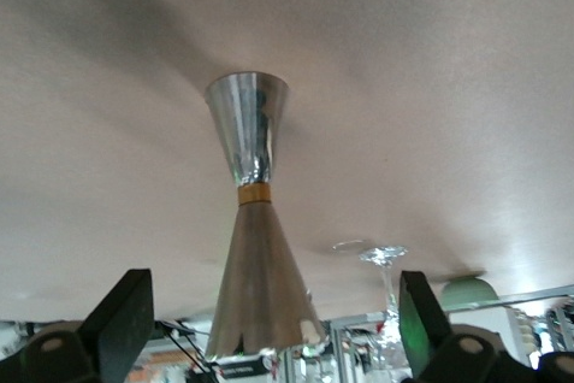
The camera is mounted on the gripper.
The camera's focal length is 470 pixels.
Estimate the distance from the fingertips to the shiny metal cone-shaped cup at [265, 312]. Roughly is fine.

9 mm.

